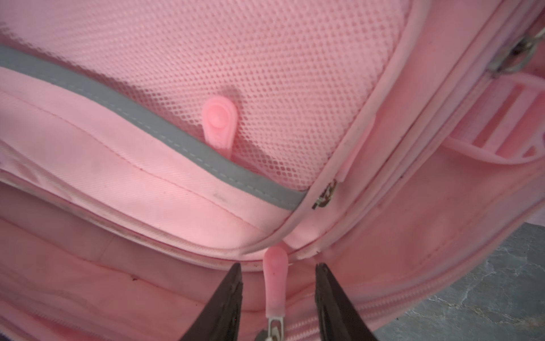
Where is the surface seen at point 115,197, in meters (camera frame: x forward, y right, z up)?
(0.108, -0.091, -0.016)

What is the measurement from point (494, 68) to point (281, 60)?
0.074 meters

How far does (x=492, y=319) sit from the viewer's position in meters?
0.170

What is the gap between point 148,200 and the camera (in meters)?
0.106

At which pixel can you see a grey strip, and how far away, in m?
(165,138), 0.079 m

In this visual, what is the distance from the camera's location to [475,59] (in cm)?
6.7

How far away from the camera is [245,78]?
69 millimetres

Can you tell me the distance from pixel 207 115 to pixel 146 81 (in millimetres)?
27

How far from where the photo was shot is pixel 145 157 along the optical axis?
9.3 cm

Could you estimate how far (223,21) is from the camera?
6.3 cm

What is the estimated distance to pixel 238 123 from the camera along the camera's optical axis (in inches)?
2.99

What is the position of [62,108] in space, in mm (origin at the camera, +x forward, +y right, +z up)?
(87, -97, 25)

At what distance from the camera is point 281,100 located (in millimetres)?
70

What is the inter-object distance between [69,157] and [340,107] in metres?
0.132

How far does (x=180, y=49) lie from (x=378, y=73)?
70 mm

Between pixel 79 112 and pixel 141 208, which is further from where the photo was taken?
pixel 141 208

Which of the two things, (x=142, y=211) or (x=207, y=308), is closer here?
(x=207, y=308)

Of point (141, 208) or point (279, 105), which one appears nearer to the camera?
point (279, 105)
